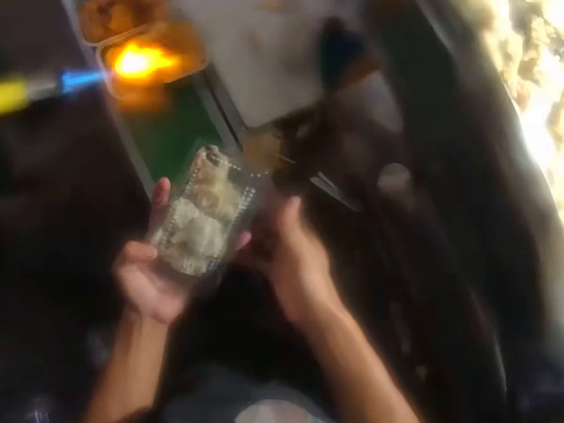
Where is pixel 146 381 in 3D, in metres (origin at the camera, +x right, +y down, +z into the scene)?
(-0.152, 0.201, 0.476)

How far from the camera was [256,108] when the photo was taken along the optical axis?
24.86 inches

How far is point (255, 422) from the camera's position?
1.284 feet

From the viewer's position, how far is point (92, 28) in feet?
1.910

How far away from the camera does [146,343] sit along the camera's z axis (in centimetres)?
48.2

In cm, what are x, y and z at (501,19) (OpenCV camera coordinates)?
(25.7, -20.7, 42.2)

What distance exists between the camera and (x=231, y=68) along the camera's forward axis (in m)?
0.631

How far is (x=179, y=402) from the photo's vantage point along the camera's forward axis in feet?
1.387

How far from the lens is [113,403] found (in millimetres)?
455

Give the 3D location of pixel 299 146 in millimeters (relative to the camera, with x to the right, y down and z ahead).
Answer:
(26, -93, 638)

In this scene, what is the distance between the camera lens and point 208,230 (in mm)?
462

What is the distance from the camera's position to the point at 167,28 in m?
0.613
